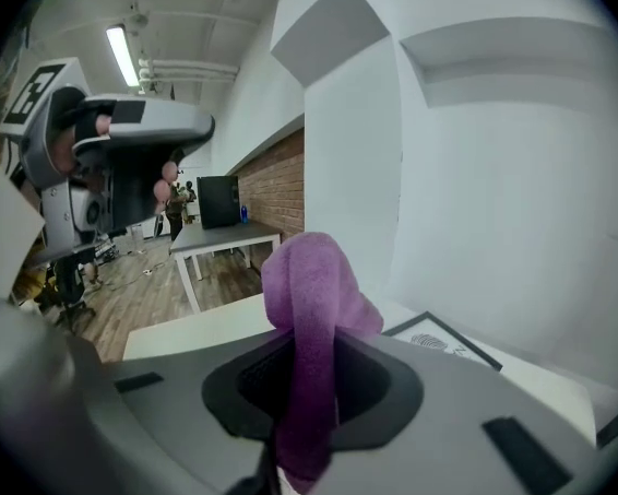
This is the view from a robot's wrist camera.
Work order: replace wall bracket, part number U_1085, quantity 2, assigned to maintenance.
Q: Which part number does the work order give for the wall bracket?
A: U_1085
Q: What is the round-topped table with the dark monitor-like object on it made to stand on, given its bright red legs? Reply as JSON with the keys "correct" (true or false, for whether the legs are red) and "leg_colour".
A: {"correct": false, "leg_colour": "white"}
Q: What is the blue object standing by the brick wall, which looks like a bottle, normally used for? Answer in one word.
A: Drinking
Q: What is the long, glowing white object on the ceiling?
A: It is a ceiling light.
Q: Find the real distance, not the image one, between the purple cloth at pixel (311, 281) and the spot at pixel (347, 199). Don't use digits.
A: Four hundred twenty-one millimetres.
